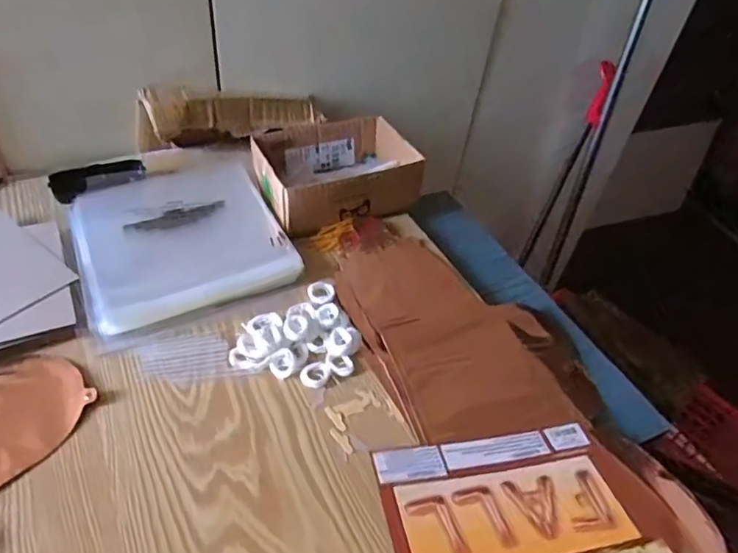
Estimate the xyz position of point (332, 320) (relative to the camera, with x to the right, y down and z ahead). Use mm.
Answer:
(-37, 45, 551)

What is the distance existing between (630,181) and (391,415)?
64.37 inches

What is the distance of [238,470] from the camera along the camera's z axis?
1.461 ft

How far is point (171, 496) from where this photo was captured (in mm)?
426

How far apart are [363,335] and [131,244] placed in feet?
0.923

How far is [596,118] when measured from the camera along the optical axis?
114.4 centimetres

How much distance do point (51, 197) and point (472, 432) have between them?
21.94 inches

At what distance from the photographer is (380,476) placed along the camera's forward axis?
0.447m

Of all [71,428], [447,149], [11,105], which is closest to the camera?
[71,428]

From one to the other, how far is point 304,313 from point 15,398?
0.275 m

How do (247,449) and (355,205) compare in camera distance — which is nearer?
(247,449)

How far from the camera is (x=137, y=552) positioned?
0.394 m

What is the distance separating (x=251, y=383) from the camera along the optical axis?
1.659 ft

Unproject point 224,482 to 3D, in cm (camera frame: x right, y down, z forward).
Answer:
(-11.8, 16.7, 43.7)

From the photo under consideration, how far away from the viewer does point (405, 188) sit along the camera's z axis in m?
0.671

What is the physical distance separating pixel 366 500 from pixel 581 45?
3.128 feet

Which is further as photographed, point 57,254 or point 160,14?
point 160,14

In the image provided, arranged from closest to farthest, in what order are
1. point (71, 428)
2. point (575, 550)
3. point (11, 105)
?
point (575, 550)
point (71, 428)
point (11, 105)

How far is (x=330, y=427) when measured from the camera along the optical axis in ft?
1.587

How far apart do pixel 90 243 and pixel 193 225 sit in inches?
4.43

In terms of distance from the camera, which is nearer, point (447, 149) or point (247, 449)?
point (247, 449)

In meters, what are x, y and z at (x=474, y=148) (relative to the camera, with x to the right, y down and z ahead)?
(0.214, -0.261, 1.130)

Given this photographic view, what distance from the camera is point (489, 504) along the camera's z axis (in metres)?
0.441
